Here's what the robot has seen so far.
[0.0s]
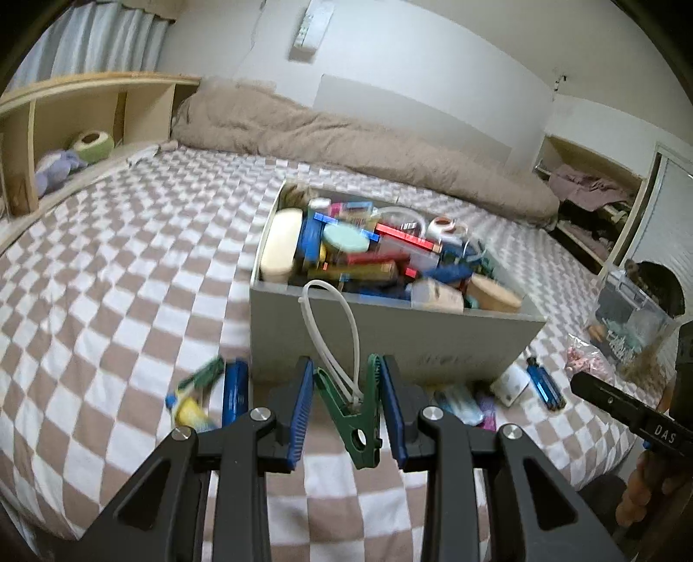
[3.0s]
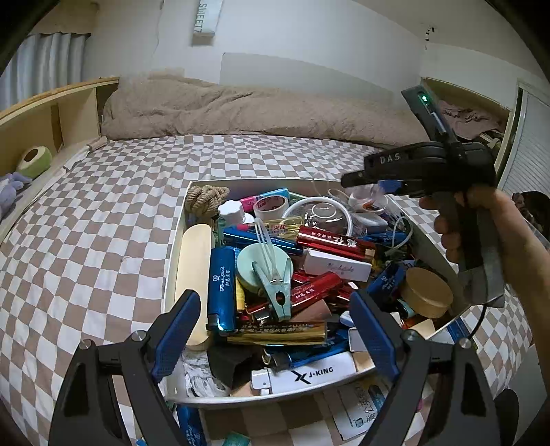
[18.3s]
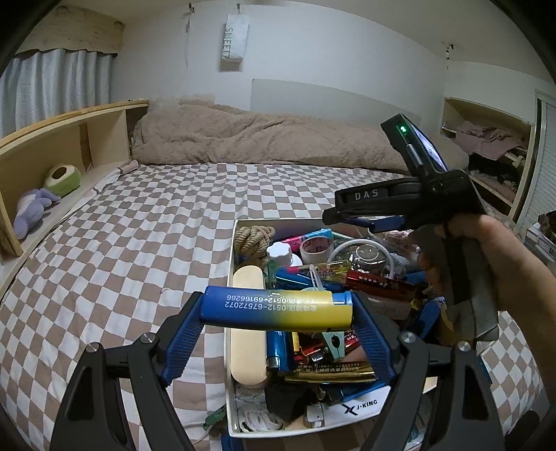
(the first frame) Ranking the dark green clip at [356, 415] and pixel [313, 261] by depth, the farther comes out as pixel [313, 261].
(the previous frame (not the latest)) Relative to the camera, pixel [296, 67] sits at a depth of 0.91 m.
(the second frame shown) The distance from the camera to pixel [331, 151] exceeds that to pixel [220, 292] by 0.63 m.
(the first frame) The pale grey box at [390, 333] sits 0.21 m from the camera.
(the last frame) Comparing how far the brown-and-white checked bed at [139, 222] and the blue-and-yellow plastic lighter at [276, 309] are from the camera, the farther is the brown-and-white checked bed.
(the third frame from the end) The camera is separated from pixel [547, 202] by 1.04 m.
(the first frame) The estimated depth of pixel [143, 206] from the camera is 0.40 m.
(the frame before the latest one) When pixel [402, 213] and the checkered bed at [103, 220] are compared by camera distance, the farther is the checkered bed at [103, 220].
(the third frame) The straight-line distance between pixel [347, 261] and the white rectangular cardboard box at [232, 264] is 0.13 m.
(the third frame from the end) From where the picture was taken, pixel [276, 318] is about 0.18 m away.
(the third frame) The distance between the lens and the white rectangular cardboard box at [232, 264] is 0.23 m.
